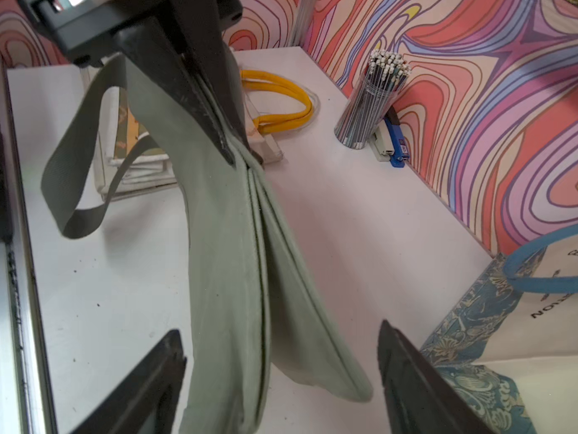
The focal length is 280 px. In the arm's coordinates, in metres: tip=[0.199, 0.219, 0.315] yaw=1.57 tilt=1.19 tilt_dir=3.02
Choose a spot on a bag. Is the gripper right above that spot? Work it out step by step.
Bag: pixel (565, 342)
Where the gripper would land: (266, 364)
Gap right in the image ≈ 0.305 m
Gap up in the image ≈ 0.046 m
Image right, in the arm's axes = (cos(yaw), sin(yaw)) = (cos(1.57), sin(1.57)) = (0.001, 1.000)
Image up, in the arm's axes = (-sin(yaw), cos(yaw)) = (-1.000, 0.001)
Move = gap right × image right + gap up × image up = 0.305 × (0.001, 1.000) + 0.046 × (-1.000, 0.001) = (-0.046, 0.305) m
Goal = tip + move = (0.199, 0.219) + (-0.046, 0.305) = (0.153, 0.524) m
Distance to move = √((-0.046)² + 0.305²) = 0.308 m
Lined up (within 0.02 m)? 0.308 ≥ 0.02, so no
